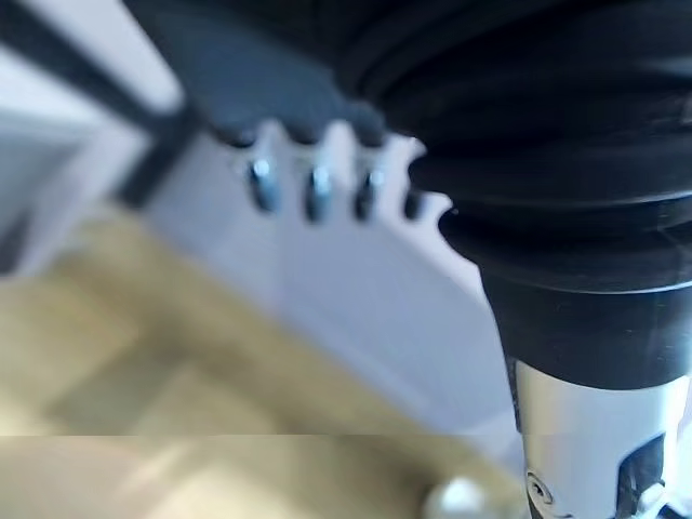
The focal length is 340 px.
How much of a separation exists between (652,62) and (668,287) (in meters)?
0.04

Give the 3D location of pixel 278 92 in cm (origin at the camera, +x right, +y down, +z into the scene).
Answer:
(-1.9, -4.8, 8.8)

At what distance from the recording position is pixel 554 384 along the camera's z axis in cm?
9.7

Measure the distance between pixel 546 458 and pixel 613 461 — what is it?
1.9 centimetres

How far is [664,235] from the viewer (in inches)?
2.49

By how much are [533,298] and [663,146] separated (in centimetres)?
4.2

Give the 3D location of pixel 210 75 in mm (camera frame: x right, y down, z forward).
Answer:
(-36, -51, 86)

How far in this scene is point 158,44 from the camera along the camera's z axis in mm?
78

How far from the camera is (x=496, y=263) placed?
78mm

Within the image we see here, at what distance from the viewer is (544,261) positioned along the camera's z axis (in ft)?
0.23

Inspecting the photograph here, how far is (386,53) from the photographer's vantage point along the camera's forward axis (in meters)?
0.06

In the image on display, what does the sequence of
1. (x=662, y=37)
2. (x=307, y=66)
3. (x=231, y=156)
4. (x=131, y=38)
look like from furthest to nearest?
(x=131, y=38) > (x=231, y=156) > (x=307, y=66) > (x=662, y=37)

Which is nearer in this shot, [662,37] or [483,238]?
[662,37]

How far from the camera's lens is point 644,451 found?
0.325 ft

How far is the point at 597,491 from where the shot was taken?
11.5 centimetres

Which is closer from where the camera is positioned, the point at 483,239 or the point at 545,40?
the point at 545,40

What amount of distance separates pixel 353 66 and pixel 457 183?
0.105 feet

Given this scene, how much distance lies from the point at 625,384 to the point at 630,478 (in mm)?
45

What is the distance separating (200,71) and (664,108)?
0.10m

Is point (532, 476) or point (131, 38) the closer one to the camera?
point (532, 476)

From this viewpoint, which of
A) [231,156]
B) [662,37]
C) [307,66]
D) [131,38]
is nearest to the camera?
[662,37]

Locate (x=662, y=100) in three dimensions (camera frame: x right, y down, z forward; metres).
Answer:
(0.046, -0.027, 0.051)

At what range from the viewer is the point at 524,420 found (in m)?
0.11
